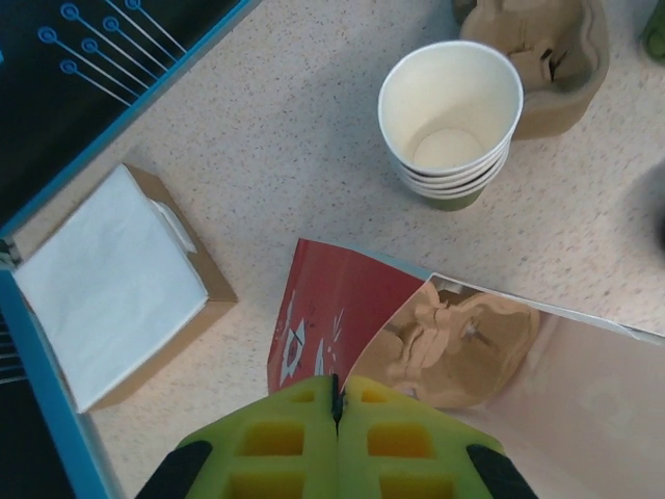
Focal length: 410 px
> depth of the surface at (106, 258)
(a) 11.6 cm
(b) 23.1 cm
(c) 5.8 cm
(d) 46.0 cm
(d)
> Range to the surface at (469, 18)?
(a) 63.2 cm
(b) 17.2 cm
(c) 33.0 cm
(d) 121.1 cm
(c)
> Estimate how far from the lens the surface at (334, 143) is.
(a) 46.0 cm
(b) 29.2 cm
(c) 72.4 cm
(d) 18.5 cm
(a)
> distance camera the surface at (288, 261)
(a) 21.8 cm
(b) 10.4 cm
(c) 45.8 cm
(c)
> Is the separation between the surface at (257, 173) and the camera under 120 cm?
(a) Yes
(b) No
(a)
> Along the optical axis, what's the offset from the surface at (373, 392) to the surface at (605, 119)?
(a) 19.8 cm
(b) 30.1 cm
(b)
